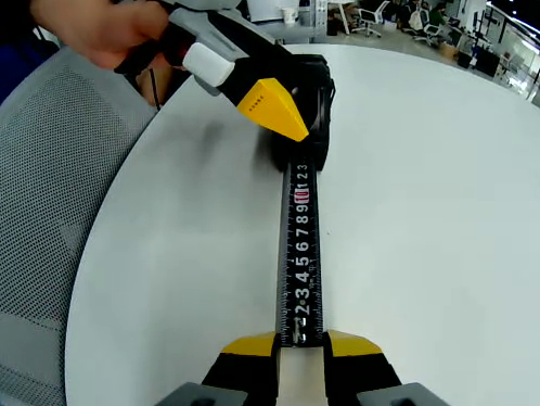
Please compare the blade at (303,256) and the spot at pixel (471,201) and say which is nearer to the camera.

The blade at (303,256).

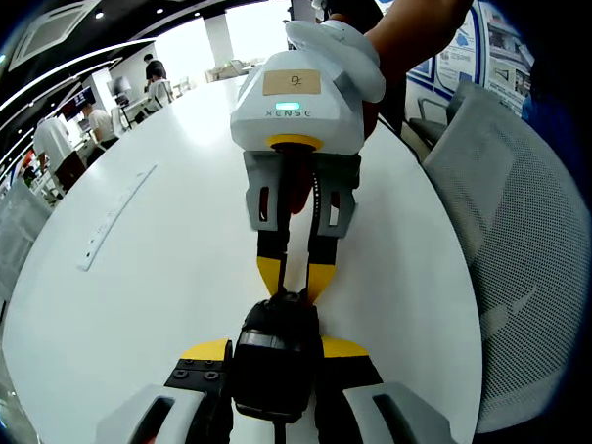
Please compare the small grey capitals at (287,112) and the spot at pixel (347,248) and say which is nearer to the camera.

The small grey capitals at (287,112).

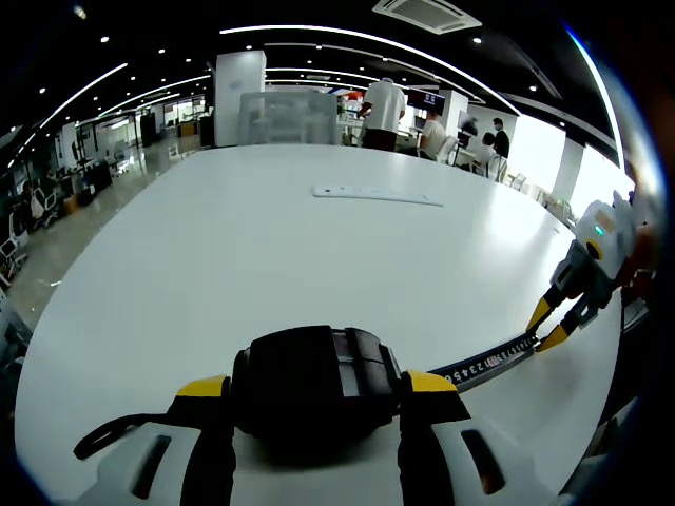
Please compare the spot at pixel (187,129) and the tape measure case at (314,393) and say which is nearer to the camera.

The tape measure case at (314,393).

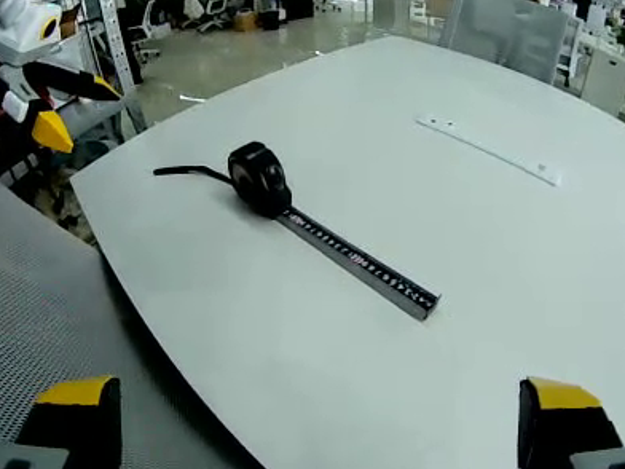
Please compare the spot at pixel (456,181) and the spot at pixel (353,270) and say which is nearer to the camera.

The spot at pixel (353,270).

